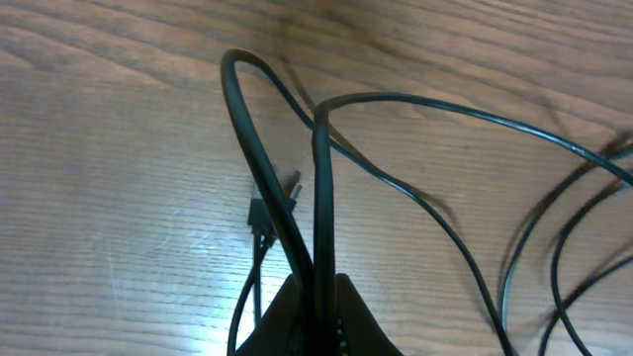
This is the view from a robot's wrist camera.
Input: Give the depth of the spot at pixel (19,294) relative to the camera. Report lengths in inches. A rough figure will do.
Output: 8 in.
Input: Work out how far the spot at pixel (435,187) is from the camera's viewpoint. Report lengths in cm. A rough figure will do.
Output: 24 cm.
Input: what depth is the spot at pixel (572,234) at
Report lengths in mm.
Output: 265 mm.
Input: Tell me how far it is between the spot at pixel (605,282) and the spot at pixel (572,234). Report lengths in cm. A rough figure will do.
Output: 6 cm.
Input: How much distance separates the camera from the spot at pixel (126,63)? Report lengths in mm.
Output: 199 mm.
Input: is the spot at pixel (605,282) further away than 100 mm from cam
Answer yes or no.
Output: Yes.
